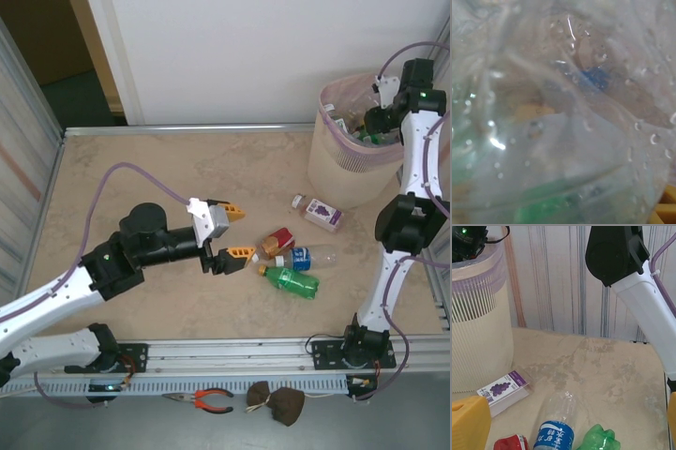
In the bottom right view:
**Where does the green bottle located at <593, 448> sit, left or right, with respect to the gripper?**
Right

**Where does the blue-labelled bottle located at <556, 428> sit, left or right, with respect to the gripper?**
Left

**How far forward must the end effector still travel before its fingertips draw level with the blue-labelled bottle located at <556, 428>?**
20.3 cm

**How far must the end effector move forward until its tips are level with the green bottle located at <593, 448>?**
17.4 cm

